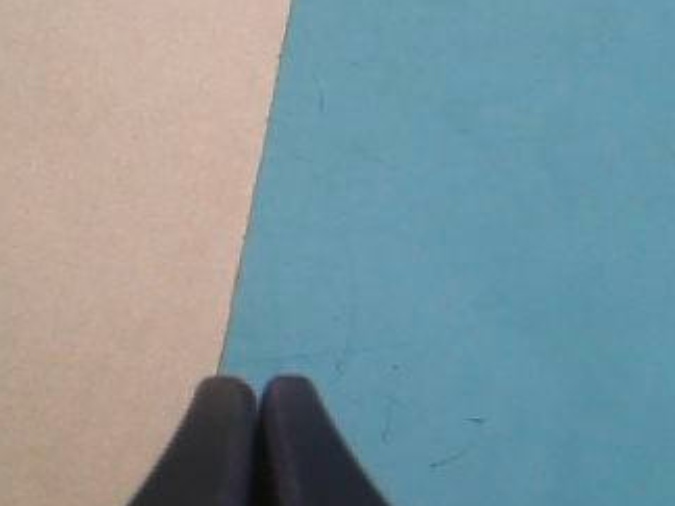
1. Checking: how far is point column 671, row 161 from my camera right now, in centimeters? Tell me briefly.
I'd estimate 34.2 centimeters.
2. What's the range from the camera to point column 326, row 275, in centimeters? Tell me briefly.
I'd estimate 31.3 centimeters.
3. How far is point column 592, row 434 from where the picture was taken, in centimeters? Tell me briefly.
Its depth is about 31.8 centimeters.
